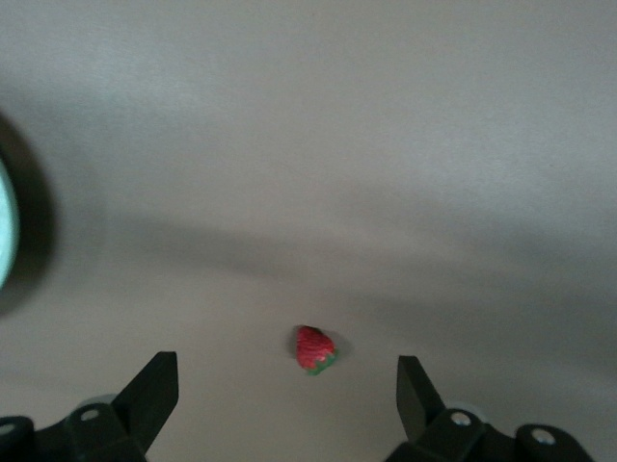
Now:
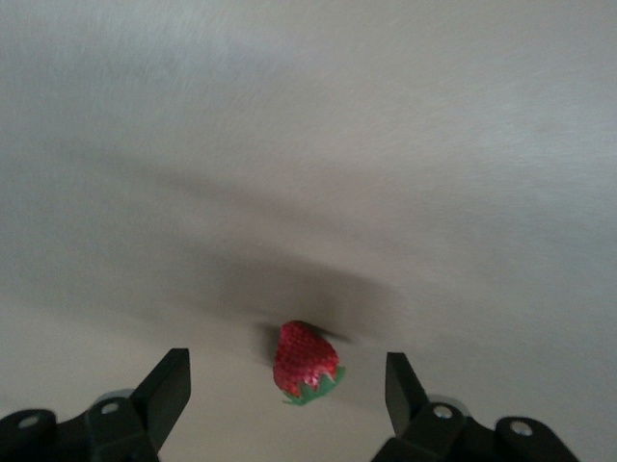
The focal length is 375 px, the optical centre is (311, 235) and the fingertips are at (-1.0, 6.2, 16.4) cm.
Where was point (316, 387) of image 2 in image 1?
[324, 361]
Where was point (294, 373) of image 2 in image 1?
[309, 355]
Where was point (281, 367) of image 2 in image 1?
[300, 355]
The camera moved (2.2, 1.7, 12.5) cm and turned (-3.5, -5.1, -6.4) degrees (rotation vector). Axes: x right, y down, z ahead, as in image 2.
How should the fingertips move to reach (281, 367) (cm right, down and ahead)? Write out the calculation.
Match in image 1: (300, 355)
Lens distortion: small
Without the rotation = (300, 355) rotated by (3.5, 5.1, 6.4) degrees = (321, 330)
Parallax in x = 321 - 281 = 40 px
Pixels from centre = 321 - 311 = 10 px
Depth = (focal length · move right - pixels from centre · move ahead) / parallax = (375 · 2.2 - 10 · 12.5) / 40 = (825 - 125) / 40 = 700 / 40 = 17.5 cm
Right of the camera = (x - centre x) · depth / focal length = (281 - 311) · 17.5 / 375 = -1.4 cm
Down from the camera = (y - centre y) · depth / focal length = (367 - 235) · 17.5 / 375 = 6.2 cm
Offset = (right, down, depth) - fingertips = (-1.4, 6.2, 17.5) - (-1.0, 6.2, 16.4) = (-0.4, 0.0, 1.1) cm
Between the fingers? maybe
